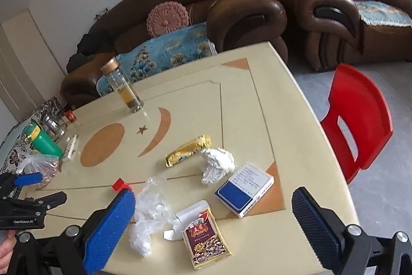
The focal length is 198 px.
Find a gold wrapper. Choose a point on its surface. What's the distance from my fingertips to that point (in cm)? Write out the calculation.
Where the fingertips would meet: at (214, 188), depth ~ 12.9 cm
Gold wrapper: at (188, 154), depth ~ 41.6 cm
Forward = object depth - fingertip depth = 41.6 - 12.9 = 28.7 cm
Right of the fingertips ~ -5.3 cm
Down from the fingertips ~ 0.6 cm
Straight-line distance = sqrt(forward**2 + right**2 + down**2) = sqrt(28.7**2 + (-5.3)**2 + 0.6**2) = 29.2 cm
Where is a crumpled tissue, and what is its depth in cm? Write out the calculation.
Pixel: (217, 166)
Opposite edges: (217, 148), (218, 182)
Apparent size = sqrt((218 - 217)**2 + (182 - 148)**2) = 34 px
True size ~ 6.4 cm
Distance = focal length * true size / apparent size = 198 * 6.4 / 34 = 37.3 cm
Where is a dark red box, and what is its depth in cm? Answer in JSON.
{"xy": [205, 239], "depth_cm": 27.0}
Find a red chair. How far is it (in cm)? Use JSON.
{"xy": [359, 116], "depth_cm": 41.5}
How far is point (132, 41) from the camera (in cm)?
156.2
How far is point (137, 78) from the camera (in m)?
1.225
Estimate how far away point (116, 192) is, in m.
0.421
